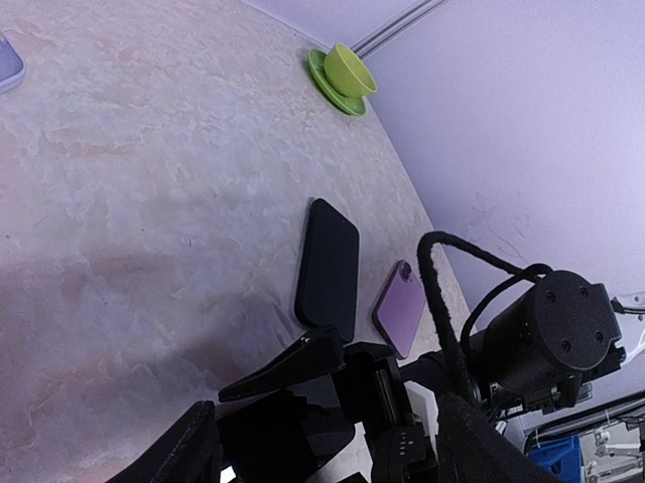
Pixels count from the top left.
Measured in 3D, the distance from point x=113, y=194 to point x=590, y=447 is 1506 millimeters.
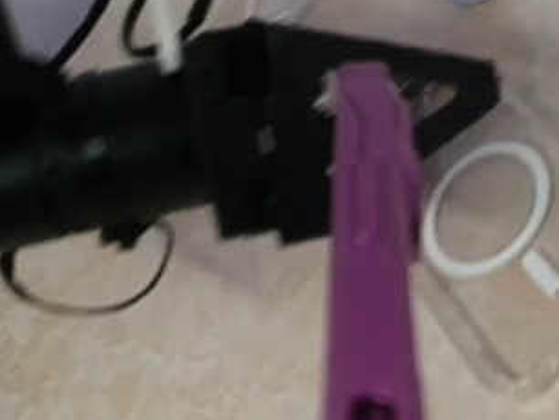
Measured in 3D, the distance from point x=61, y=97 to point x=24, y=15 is 453 millimeters.
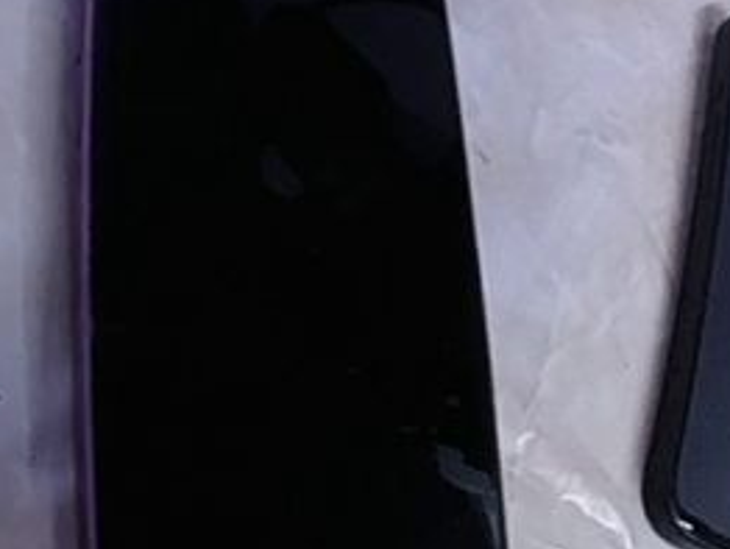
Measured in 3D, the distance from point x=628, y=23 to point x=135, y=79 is 137 millimeters.
